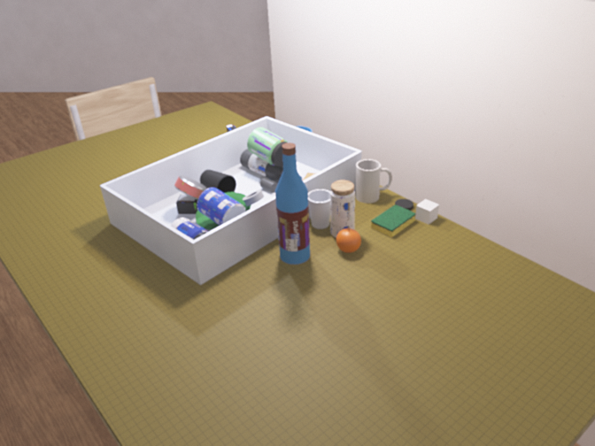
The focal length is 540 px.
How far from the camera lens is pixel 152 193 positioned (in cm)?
157.5

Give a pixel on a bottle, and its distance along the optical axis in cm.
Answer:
[292,211], 124.5 cm

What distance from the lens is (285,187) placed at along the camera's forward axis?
122.5 cm

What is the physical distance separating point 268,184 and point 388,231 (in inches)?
15.82

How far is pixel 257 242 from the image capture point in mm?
1375

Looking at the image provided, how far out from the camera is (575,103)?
55.11 inches

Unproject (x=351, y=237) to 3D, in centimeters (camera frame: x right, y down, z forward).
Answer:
(13.3, 3.6, 132.5)

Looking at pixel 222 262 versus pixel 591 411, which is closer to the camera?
pixel 591 411

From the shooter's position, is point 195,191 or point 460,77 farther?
point 460,77

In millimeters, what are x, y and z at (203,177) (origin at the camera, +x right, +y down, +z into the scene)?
(-275, -133, 1599)

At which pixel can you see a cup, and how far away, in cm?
(320,208), 140.8 cm

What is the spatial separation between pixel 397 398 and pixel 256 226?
0.56 m

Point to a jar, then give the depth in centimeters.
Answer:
(266, 146), 158.9 centimeters

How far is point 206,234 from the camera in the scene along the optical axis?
4.069 feet

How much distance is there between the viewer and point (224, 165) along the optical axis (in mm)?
1734

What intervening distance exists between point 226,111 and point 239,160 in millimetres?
468

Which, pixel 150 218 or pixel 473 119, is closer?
pixel 150 218

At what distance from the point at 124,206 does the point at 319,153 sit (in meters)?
0.61

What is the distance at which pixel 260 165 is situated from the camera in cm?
166.9

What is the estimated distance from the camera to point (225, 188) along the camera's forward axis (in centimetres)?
162.1
